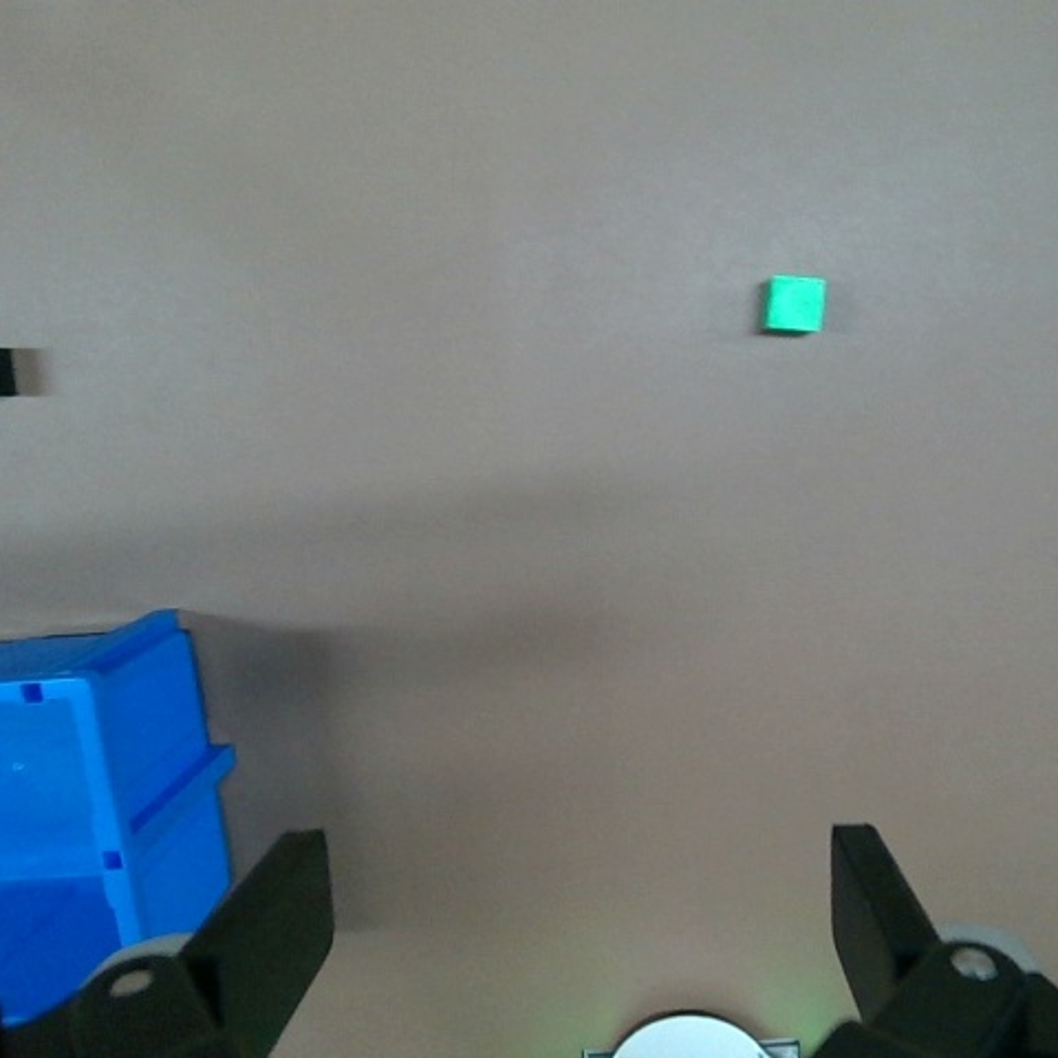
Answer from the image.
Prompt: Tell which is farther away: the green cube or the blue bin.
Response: Probably the blue bin.

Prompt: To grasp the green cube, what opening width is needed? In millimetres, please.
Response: 39 millimeters, roughly.

